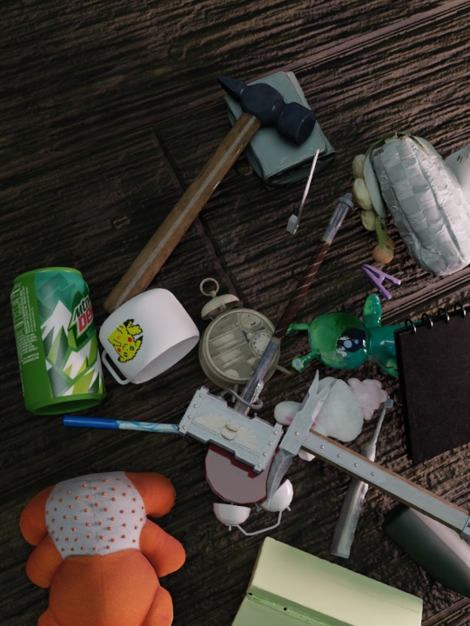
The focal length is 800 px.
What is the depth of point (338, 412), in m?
0.874
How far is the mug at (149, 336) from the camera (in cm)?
86.5
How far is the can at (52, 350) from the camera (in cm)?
85.3
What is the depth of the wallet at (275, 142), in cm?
97.0
